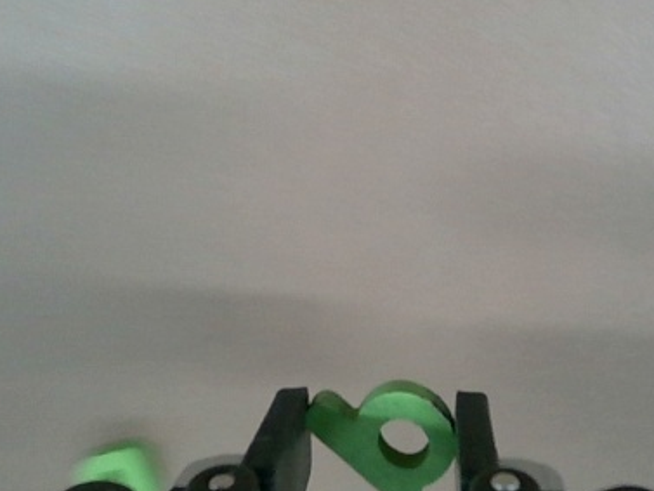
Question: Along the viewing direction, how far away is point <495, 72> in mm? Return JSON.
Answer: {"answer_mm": 224}

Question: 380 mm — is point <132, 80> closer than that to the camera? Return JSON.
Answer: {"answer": true}

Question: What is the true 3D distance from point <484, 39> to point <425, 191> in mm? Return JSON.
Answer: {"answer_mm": 57}

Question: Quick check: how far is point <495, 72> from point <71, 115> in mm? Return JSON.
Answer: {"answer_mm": 148}

